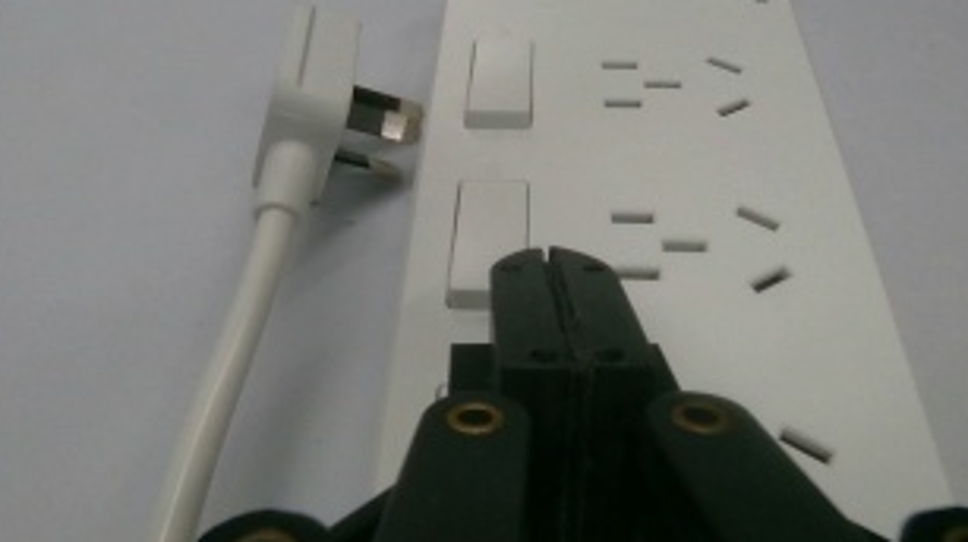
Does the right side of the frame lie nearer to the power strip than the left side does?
Yes

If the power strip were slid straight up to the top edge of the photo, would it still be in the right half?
Yes

